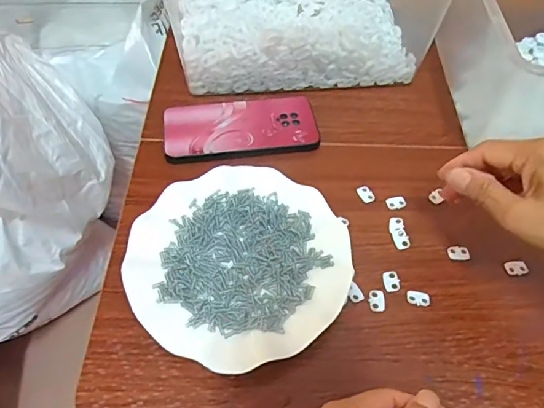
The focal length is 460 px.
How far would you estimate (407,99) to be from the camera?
0.542 metres

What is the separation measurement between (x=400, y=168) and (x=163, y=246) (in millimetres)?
253

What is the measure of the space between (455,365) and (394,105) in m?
0.303

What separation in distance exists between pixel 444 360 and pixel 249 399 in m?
0.154

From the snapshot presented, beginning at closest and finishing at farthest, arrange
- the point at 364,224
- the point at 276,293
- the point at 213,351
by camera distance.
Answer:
the point at 213,351, the point at 276,293, the point at 364,224

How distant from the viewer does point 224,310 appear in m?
0.367

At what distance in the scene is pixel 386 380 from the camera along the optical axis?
34.6 centimetres

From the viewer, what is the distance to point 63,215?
0.711 metres

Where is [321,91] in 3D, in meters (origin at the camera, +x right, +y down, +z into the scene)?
(0.059, -0.134, 0.543)

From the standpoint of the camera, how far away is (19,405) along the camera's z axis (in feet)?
2.605

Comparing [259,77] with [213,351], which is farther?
[259,77]

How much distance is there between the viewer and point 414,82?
55.4 cm

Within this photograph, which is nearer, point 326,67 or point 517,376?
point 517,376

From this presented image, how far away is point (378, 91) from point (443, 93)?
0.253 ft

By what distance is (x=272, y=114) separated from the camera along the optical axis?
501 mm

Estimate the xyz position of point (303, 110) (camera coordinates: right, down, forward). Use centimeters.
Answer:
(3.6, -10.4, 50.9)

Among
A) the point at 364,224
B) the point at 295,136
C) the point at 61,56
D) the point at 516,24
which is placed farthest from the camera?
the point at 61,56

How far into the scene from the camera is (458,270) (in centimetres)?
40.6

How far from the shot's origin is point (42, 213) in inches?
26.66

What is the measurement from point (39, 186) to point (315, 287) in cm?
47.5

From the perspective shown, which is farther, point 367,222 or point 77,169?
point 77,169

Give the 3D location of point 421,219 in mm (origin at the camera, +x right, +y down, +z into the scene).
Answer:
(142, 15, 432)

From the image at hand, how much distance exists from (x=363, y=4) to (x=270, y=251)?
1.215ft
